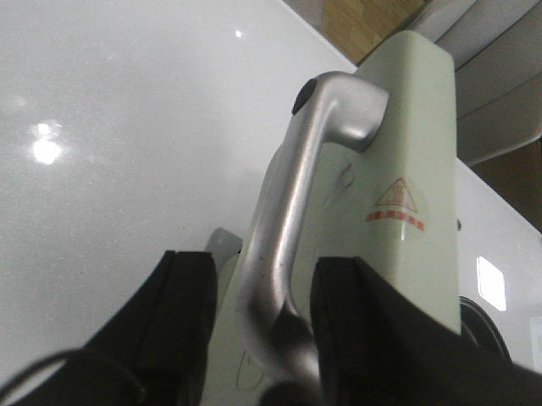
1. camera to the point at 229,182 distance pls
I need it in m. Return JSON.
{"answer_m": 0.420}
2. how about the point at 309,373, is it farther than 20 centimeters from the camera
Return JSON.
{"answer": false}
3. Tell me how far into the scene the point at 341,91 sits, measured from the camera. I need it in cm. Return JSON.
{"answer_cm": 19.5}
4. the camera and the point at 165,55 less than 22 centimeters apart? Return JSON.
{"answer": false}
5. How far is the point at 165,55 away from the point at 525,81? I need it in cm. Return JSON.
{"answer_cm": 99.9}
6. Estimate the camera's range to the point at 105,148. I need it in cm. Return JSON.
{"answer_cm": 35.1}
